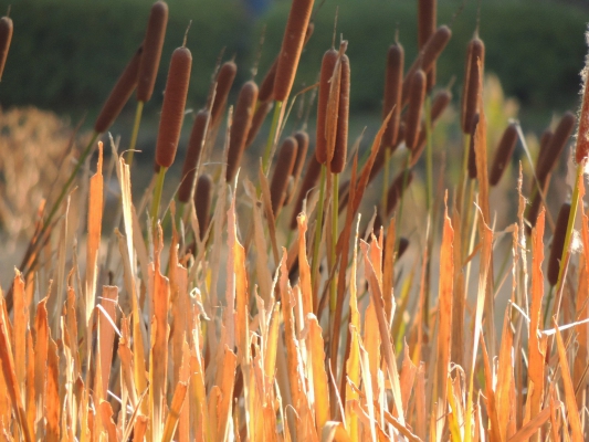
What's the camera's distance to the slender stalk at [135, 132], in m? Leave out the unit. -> 1.63
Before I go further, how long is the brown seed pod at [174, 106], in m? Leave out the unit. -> 0.14
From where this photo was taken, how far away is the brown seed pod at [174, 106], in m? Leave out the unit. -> 1.42
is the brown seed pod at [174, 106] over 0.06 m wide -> No
